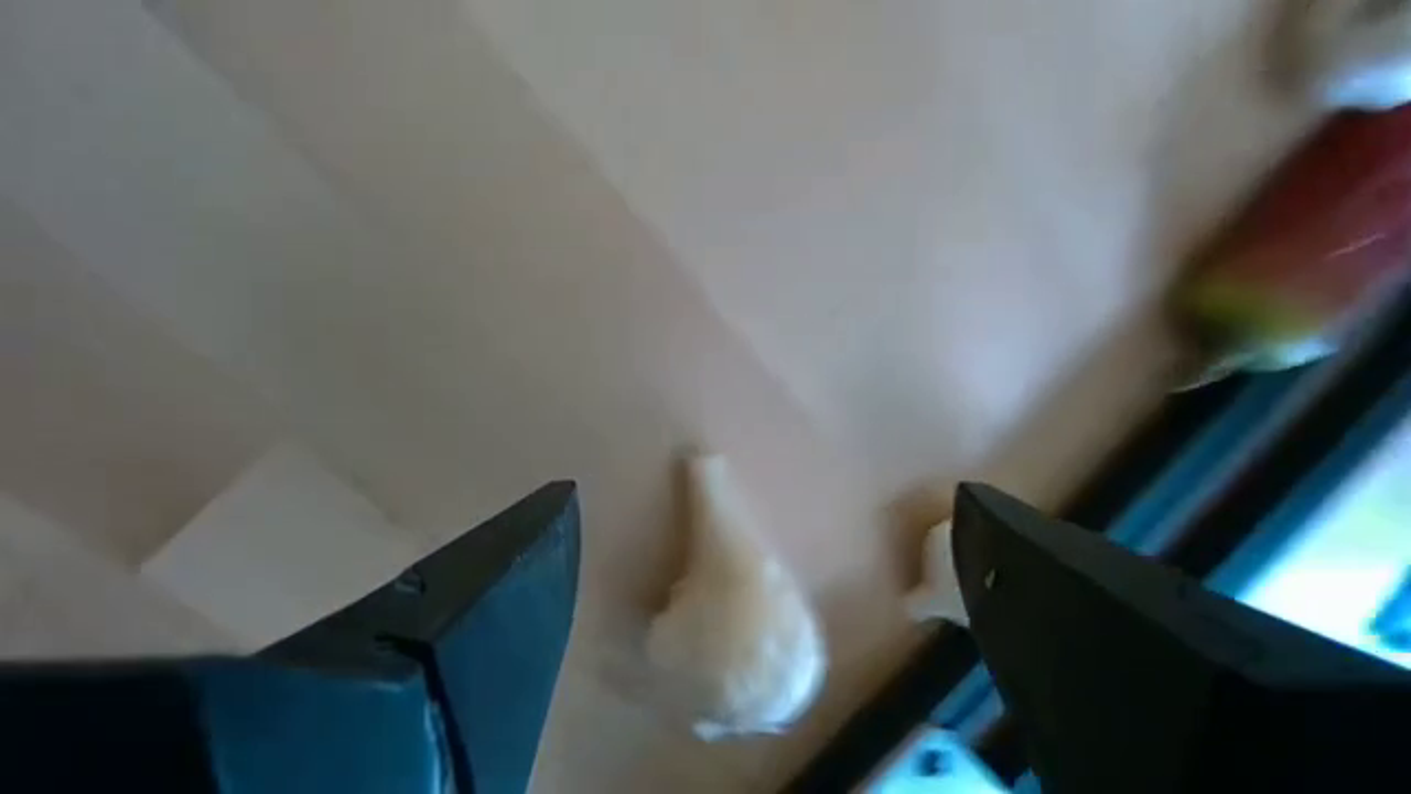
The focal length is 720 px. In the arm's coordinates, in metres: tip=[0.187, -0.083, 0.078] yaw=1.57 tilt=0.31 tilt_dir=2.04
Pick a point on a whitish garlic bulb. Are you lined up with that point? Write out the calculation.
Whitish garlic bulb: at (739, 618)
Spot straight below the gripper: (652, 394)
Error right in the picture ≈ 0.017 m
Error up in the picture ≈ -0.055 m
Picture right, in the arm's axes = (cos(yaw), sin(yaw)) = (cos(1.57), sin(1.57)) = (0.001, 1.000)
Picture up, in the arm's axes = (-sin(yaw), cos(yaw)) = (-1.000, 0.001)
Move = error right × picture right + error up × picture up = 0.017 × (0.001, 1.000) + (-0.055) × (-1.000, 0.001) = (0.055, 0.017) m
Goal = tip + move = (0.187, -0.083) + (0.055, 0.017) = (0.242, -0.066) m
Distance to move = √(0.055² + 0.017²) = 0.058 m
Lined up (within 0.02 m)? 0.058 ≥ 0.02, so no
